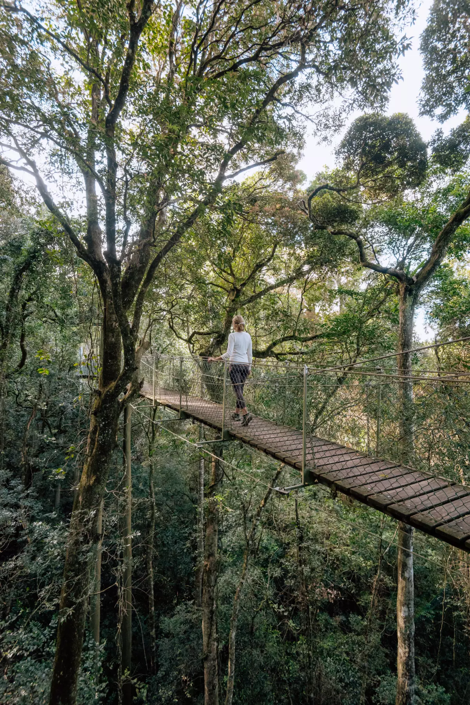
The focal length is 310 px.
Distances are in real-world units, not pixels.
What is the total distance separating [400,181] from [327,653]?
8349 millimetres

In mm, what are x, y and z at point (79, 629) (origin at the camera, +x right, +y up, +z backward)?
(-1643, -2927, -3281)

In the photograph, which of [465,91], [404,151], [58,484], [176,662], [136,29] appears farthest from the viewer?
[58,484]

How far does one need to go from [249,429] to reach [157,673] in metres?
5.98

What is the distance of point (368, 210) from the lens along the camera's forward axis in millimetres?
5461

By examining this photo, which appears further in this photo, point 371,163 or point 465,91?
point 371,163

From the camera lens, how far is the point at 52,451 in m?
8.02

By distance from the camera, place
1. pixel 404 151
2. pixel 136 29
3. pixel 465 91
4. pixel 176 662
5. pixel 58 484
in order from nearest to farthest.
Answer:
1. pixel 136 29
2. pixel 465 91
3. pixel 404 151
4. pixel 176 662
5. pixel 58 484

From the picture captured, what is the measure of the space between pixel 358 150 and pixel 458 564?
722cm

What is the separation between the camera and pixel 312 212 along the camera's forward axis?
535cm

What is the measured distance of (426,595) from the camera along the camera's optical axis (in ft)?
22.5

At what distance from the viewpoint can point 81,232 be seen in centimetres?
387

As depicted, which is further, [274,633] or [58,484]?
[58,484]

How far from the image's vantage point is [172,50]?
3.91 m

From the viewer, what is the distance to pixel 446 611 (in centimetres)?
684

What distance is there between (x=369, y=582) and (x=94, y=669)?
5.10 meters

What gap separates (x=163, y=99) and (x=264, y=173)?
3.70m

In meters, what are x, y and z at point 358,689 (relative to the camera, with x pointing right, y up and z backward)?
(2.15, -5.89, -5.42)

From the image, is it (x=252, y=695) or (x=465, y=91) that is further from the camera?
(x=252, y=695)

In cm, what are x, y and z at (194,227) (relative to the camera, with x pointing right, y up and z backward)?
(-54, 164, -406)

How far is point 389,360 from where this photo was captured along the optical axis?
5.24 m

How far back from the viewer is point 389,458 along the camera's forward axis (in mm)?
2725

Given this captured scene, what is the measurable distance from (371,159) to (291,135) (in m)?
1.40
